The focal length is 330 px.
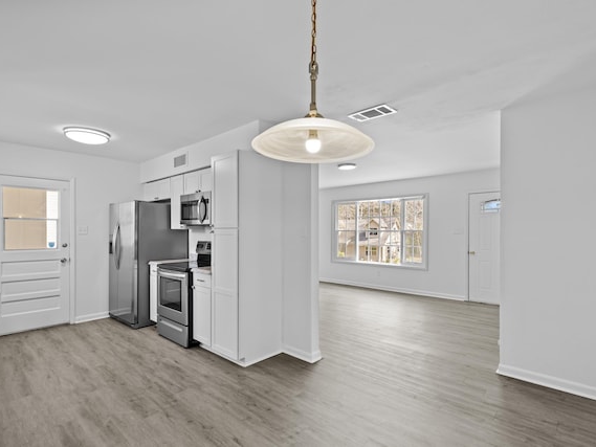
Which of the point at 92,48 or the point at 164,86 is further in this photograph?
the point at 164,86

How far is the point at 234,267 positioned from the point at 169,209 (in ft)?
6.89

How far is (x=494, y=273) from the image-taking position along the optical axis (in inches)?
239

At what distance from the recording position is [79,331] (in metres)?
4.39

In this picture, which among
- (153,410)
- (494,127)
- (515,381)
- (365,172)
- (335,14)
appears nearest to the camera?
(335,14)

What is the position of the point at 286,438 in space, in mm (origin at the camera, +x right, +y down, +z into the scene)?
(-76, 1415, 2166)

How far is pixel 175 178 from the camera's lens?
466cm

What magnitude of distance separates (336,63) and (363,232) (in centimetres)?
602

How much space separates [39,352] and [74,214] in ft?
6.54

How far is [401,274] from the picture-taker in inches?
283

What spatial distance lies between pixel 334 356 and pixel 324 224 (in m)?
5.25

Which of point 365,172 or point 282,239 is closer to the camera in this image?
point 282,239

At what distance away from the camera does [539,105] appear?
2.90 meters

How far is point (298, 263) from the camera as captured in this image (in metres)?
3.55

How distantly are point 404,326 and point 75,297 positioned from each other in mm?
4781

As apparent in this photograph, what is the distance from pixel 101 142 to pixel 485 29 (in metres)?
4.00

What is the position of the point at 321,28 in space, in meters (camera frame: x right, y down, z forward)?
(0.13, -1.11, 1.88)

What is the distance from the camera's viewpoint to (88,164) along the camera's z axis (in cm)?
497

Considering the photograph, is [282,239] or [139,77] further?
[282,239]

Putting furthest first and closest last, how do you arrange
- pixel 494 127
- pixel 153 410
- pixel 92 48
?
pixel 494 127
pixel 153 410
pixel 92 48

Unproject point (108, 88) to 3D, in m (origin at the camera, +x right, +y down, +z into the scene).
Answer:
(-1.55, -1.10, 2.67)

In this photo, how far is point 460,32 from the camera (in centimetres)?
192

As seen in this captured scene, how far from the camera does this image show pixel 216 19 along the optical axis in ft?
5.92
